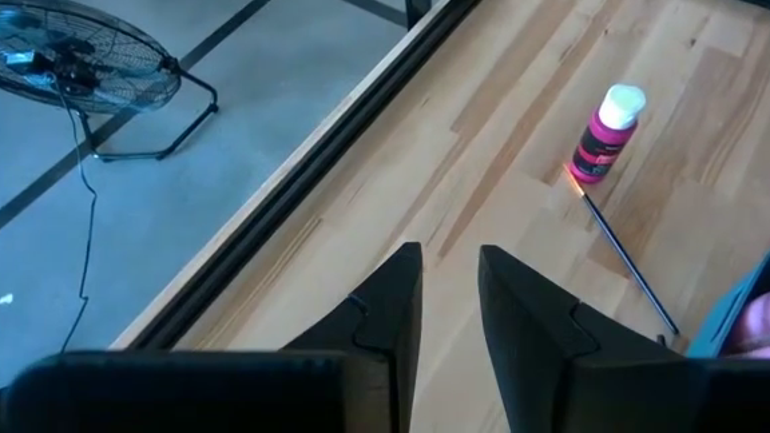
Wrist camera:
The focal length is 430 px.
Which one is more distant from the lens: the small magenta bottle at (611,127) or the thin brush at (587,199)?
Farther: the thin brush
